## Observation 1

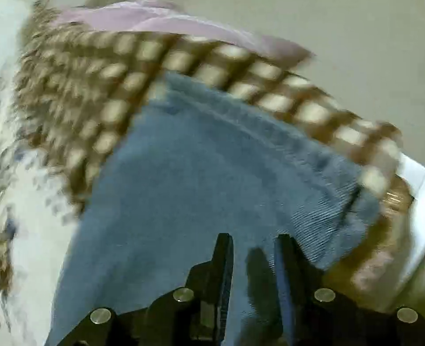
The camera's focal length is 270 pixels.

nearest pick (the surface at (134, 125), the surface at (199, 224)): the surface at (199, 224)
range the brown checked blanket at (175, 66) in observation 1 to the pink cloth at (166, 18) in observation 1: 12.1 centimetres
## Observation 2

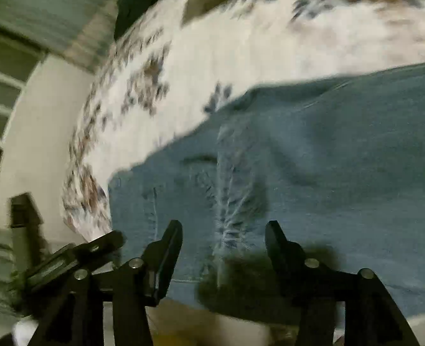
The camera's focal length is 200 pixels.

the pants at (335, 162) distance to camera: 12.1 centimetres
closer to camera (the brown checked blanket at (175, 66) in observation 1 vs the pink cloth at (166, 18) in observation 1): the brown checked blanket
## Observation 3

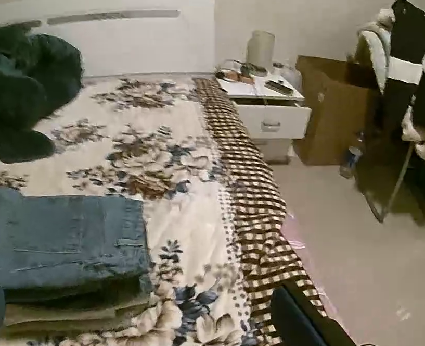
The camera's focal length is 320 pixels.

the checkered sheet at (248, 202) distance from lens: 100.0 centimetres
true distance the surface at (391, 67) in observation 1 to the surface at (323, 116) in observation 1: 63.8 centimetres
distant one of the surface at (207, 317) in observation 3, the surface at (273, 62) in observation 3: the surface at (273, 62) in observation 3
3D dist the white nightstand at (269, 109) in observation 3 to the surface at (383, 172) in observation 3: 114.5 centimetres
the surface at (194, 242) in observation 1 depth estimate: 14.2 centimetres
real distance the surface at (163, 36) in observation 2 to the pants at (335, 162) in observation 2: 45.8 centimetres
